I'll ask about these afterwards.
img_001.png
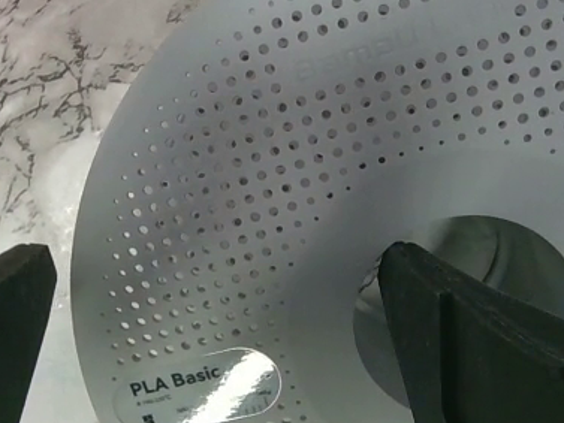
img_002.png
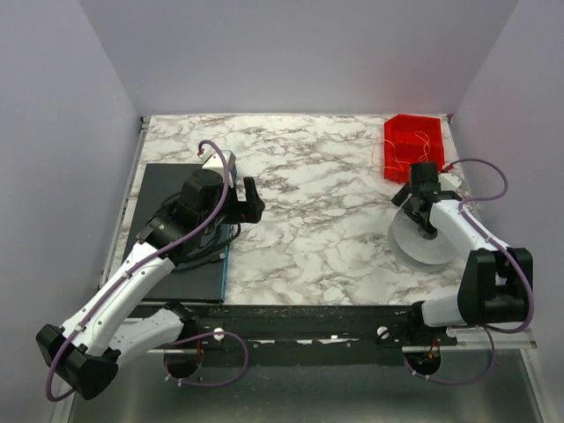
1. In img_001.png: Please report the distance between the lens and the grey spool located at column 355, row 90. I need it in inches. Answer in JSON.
{"estimate_in": 5.2}
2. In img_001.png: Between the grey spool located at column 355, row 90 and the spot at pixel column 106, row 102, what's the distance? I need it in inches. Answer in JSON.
{"estimate_in": 4.2}
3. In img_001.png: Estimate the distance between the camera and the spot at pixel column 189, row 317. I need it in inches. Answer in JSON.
{"estimate_in": 5.8}
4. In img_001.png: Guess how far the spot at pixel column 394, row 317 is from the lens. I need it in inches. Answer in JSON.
{"estimate_in": 5.6}
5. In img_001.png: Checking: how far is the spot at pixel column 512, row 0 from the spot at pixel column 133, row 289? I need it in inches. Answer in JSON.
{"estimate_in": 4.3}
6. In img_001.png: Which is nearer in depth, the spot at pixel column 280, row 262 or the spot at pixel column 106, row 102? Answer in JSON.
{"estimate": "spot at pixel column 280, row 262"}
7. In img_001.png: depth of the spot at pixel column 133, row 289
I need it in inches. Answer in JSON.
{"estimate_in": 5.7}
